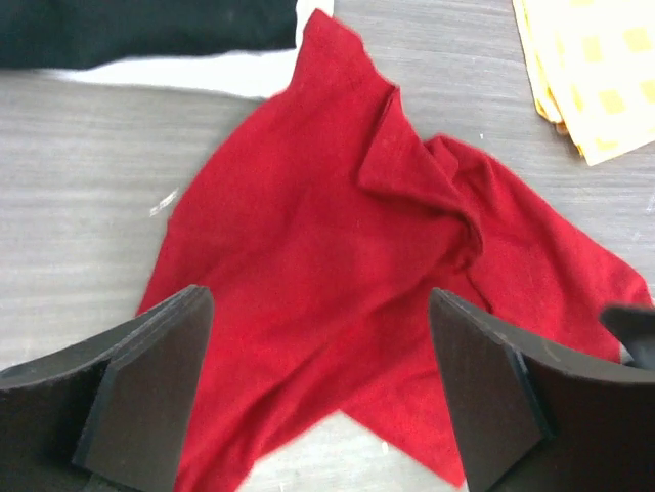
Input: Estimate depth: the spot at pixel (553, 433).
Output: 7.0 cm
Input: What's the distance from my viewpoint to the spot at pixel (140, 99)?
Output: 26.7 cm
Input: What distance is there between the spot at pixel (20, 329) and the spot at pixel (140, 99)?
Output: 16.4 cm
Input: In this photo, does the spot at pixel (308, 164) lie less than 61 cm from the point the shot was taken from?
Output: yes
